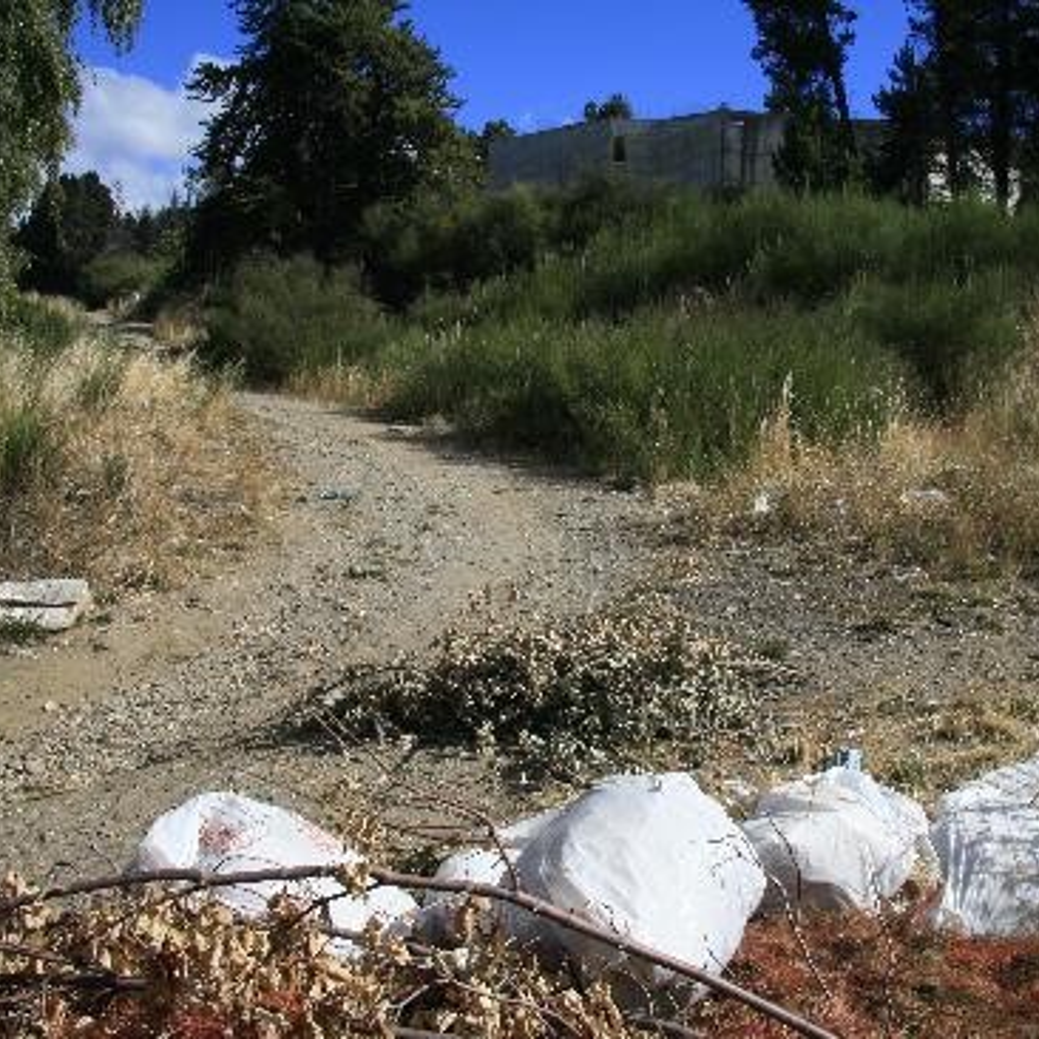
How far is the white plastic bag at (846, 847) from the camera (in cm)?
315.6
